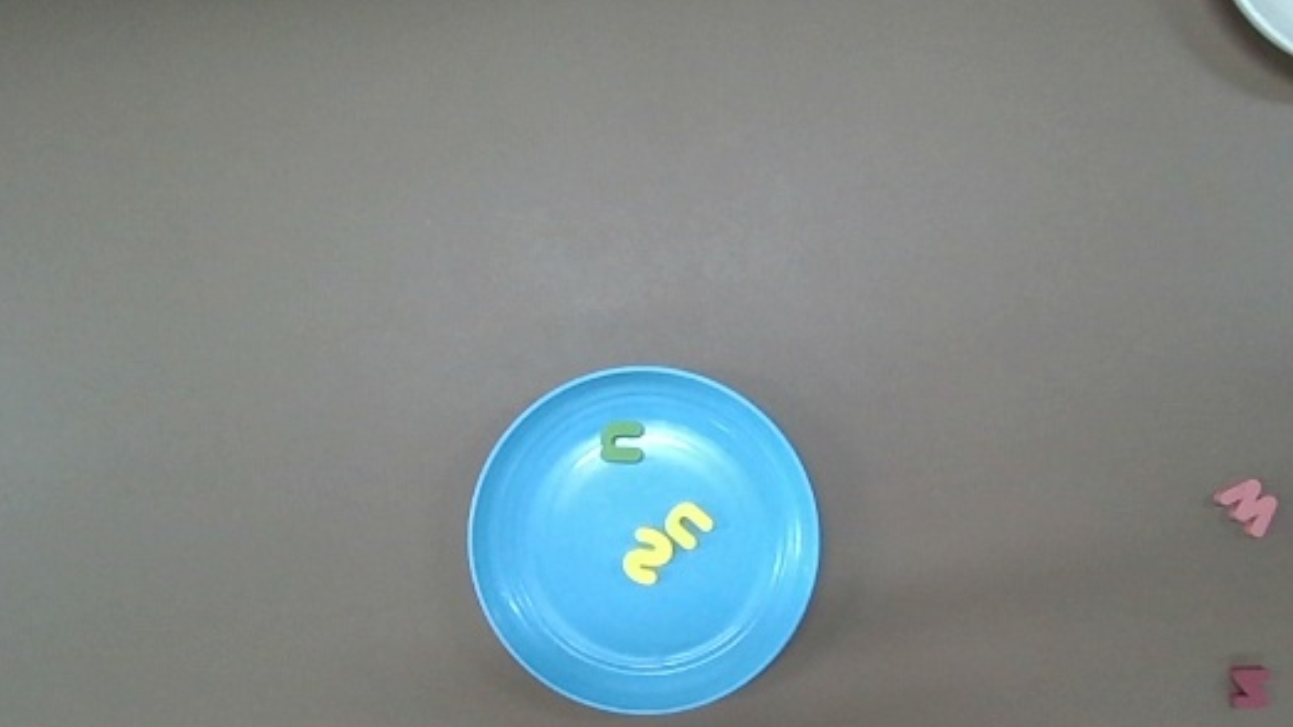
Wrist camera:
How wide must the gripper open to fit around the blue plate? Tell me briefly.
19.8 centimeters wide.

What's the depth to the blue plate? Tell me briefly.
It's about 56.0 centimeters away.

